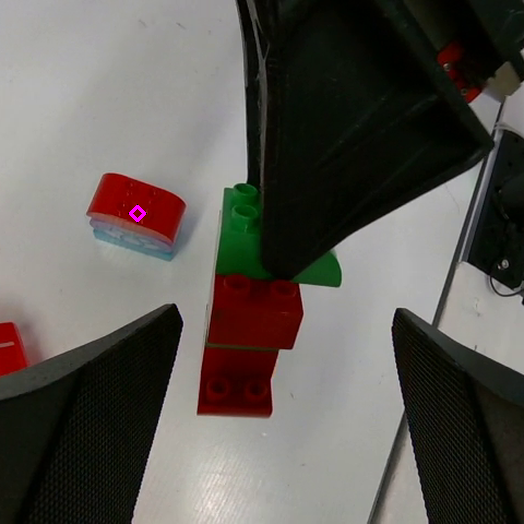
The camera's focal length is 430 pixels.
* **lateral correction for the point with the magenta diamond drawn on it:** left
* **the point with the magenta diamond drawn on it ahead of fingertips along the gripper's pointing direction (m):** 0.132
